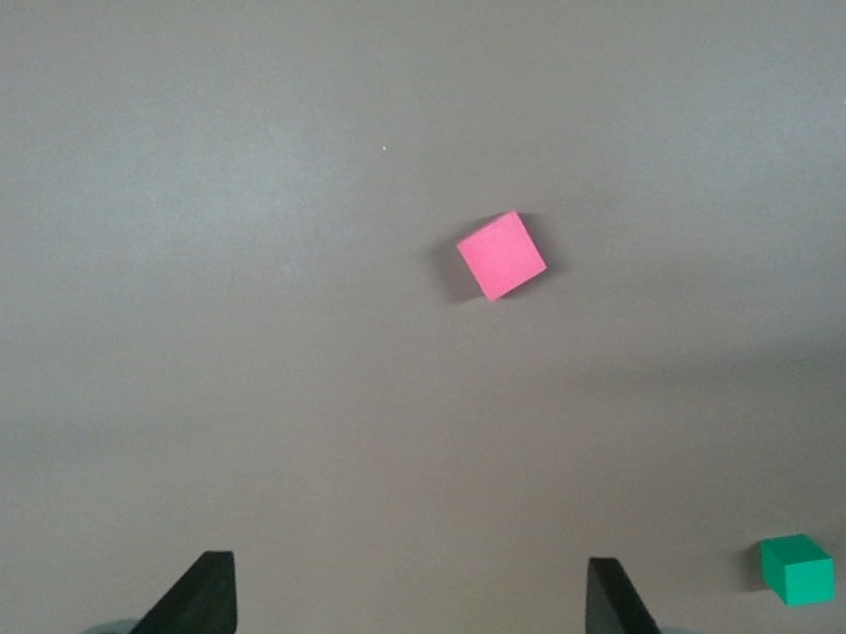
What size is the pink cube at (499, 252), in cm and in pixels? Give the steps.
Actual size ≈ 6.0 cm
Opposite edges: (484, 225), (518, 284)
Size in the image = √((518 − 484)² + (284 − 225)²) = 68 px
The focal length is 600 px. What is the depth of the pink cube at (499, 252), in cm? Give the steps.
Distance = focal length × actual size ÷ size in the image = 600 × 6.0 ÷ 68 = 52.9 cm
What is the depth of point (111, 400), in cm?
62.3
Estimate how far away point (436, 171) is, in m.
0.570
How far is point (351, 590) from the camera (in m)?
0.670
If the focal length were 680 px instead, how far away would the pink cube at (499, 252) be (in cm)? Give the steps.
Distance = focal length × actual size ÷ size in the image = 680 × 6.0 ÷ 68 = 60.0 cm
